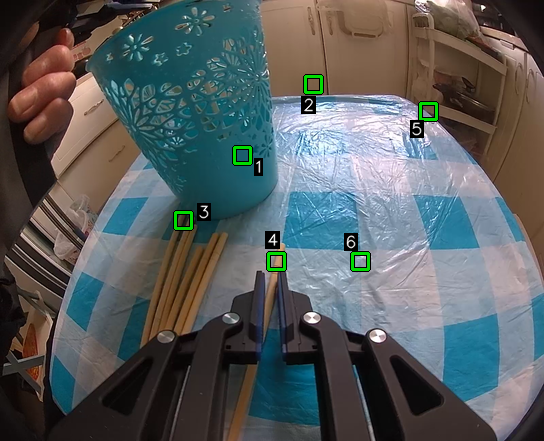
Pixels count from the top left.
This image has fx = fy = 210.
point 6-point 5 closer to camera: Point 6.
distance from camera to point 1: 13.2 cm.
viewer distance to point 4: 13.8 cm.
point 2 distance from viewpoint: 77.5 cm.
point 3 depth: 17.8 cm.
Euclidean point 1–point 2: 90.5 cm.
